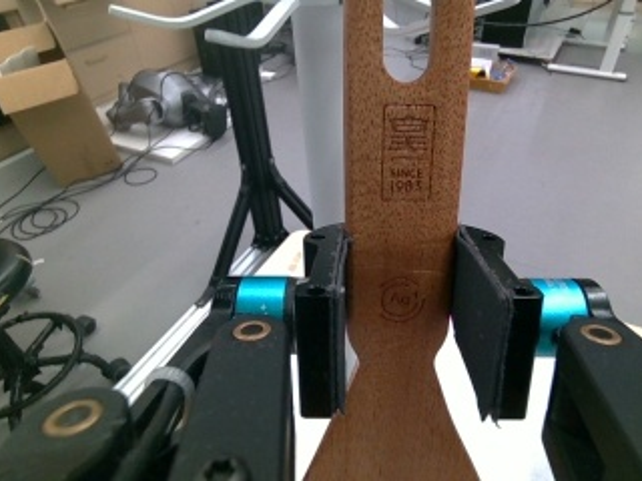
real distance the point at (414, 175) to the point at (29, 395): 53.3 inches.
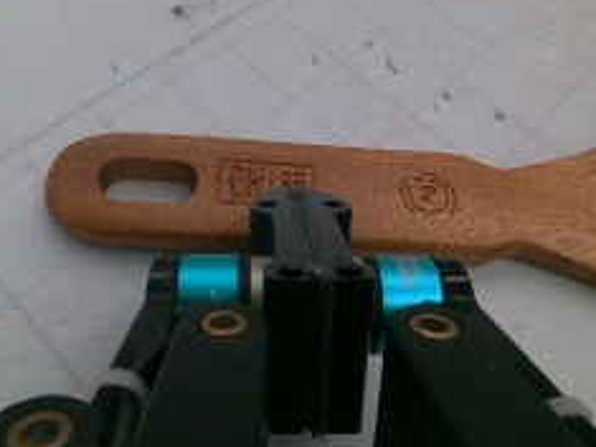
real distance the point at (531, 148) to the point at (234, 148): 3.0 inches.
